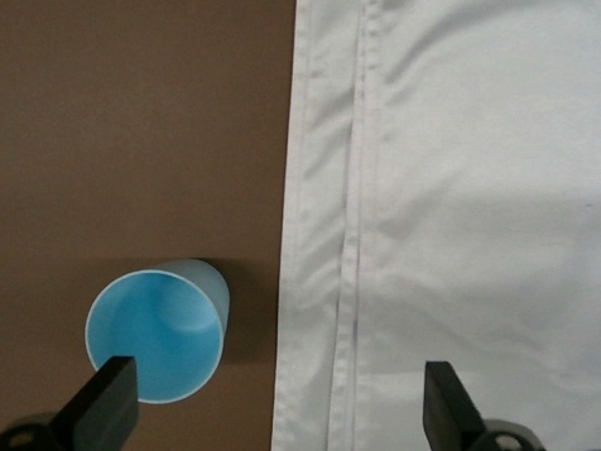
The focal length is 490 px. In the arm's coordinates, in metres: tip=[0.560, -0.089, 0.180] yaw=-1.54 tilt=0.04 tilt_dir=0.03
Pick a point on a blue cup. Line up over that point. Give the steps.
Blue cup: at (160, 315)
Where the gripper would land: (298, 273)
Gap right in the image ≈ -0.099 m
Gap up in the image ≈ -0.029 m
Image right, in the arm's axes = (cos(yaw), sin(yaw)) = (cos(-1.54), sin(-1.54)) = (0.031, -1.000)
Image up, in the arm's axes = (-sin(yaw), cos(yaw)) = (1.000, 0.031)
Move = gap right × image right + gap up × image up = -0.099 × (0.031, -1.000) + (-0.029) × (1.000, 0.031) = (-0.032, 0.098) m
New position = tip + move = (0.560, -0.089) + (-0.032, 0.098) = (0.528, 0.009) m
Length of the move = √((-0.032)² + 0.098²) = 0.103 m
Already lined up (within 0.02 m)? 0.103 ≥ 0.02, so no
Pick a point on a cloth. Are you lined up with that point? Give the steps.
Cloth: at (500, 167)
Where the gripper would land: (298, 273)
Gap right in the image ≈ 0.143 m
Gap up in the image ≈ 0.073 m
Image right, in the arm's axes = (cos(yaw), sin(yaw)) = (cos(-1.54), sin(-1.54)) = (0.031, -1.000)
Image up, in the arm's axes = (-sin(yaw), cos(yaw)) = (1.000, 0.031)
Move = gap right × image right + gap up × image up = 0.143 × (0.031, -1.000) + 0.073 × (1.000, 0.031) = (0.077, -0.141) m
New position = tip + move = (0.560, -0.089) + (0.077, -0.141) = (0.637, -0.230) m
Length of the move = √(0.077² + (-0.141)²) = 0.161 m
Lined up (within 0.02 m)? 0.161 ≥ 0.02, so no
